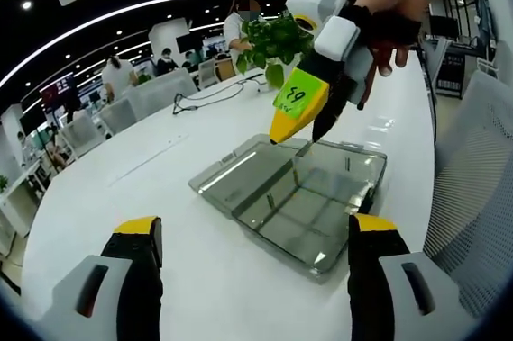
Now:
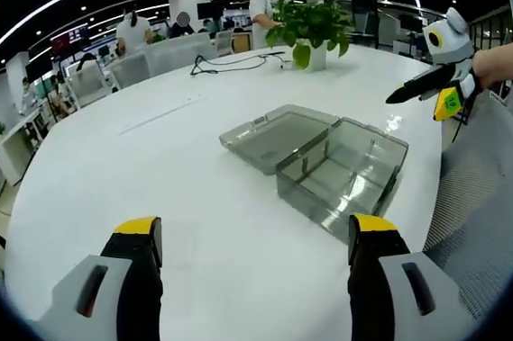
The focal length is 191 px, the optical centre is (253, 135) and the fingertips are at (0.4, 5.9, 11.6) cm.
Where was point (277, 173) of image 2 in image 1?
[235, 217]
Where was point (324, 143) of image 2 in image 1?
[291, 173]
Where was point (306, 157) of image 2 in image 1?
[269, 194]
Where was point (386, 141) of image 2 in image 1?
[361, 157]
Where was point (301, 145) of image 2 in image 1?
[266, 180]
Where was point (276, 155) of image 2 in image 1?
[240, 195]
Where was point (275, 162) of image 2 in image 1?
[238, 204]
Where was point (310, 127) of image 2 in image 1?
[279, 156]
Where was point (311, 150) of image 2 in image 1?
[277, 184]
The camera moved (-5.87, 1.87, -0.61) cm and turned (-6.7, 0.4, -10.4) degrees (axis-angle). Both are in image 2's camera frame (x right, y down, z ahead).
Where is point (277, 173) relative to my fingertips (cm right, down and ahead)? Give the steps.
Same point in image 1: (235, 217)
Lens distortion: small
With the camera's turn undone = (235, 217) rotated by (6.7, -0.4, 10.4) degrees = (222, 187)
Disparity in x = 222 - 277 = -55 px
Pixels from centre = 222 - 253 = -31 px
Depth = (focal length · move right - pixels from centre · move ahead) / disparity = (191 · (-5.87) - (-31) · (-0.61)) / (-55) = (-1121.17 - 18.91) / (-55) = -1140.08 / (-55) = 20.7 cm
Right of the camera = (x - centre x) · depth / focal length = (277 - 253) · 20.7 / 191 = 2.6 cm
Down from the camera = (y - centre y) · depth / focal length = (173 - 135) · 20.7 / 191 = 4.1 cm
Offset = (right, down, depth) - fingertips = (2.6, 4.1, 20.7) - (0.4, 5.9, 11.6) = (2.2, -1.8, 9.1) cm
Between the fingers? no
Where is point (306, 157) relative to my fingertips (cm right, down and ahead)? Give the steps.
Same point in image 1: (269, 194)
Lens distortion: small
With the camera's turn undone = (269, 194) rotated by (6.7, -0.4, 10.4) degrees = (259, 172)
Disparity in x = 259 - 306 = -47 px
Pixels from centre = 259 - 253 = 6 px
Depth = (focal length · move right - pixels from centre · move ahead) / disparity = (191 · (-5.87) - 6 · (-0.61)) / (-47) = (-1121.17 - (-3.66)) / (-47) = -1117.51 / (-47) = 23.8 cm
Right of the camera ≈ 6.7 cm
Down from the camera ≈ 2.9 cm
Offset = (right, down, depth) - fingertips = (6.7, 2.9, 23.8) - (0.4, 5.9, 11.6) = (6.3, -3.0, 12.2) cm
Between the fingers? no
